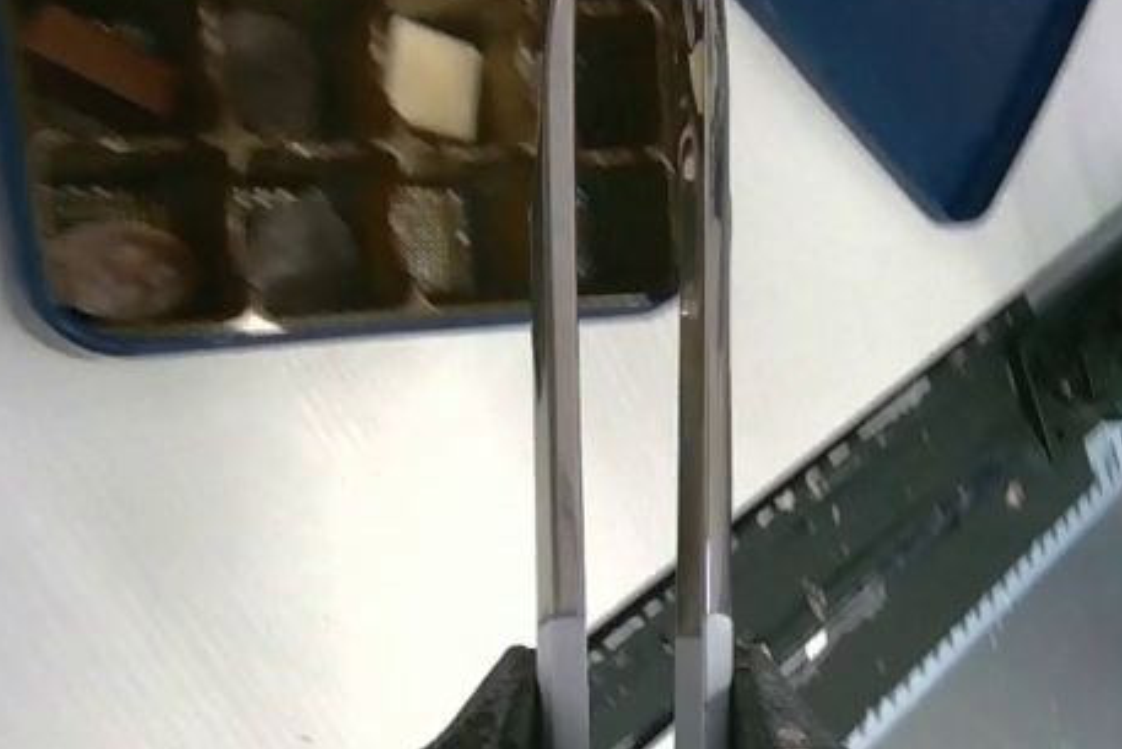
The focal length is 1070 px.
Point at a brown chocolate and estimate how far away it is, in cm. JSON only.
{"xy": [96, 72], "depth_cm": 25.3}
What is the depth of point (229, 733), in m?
0.32
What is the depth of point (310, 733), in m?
0.33
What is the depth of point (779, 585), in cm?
43.4
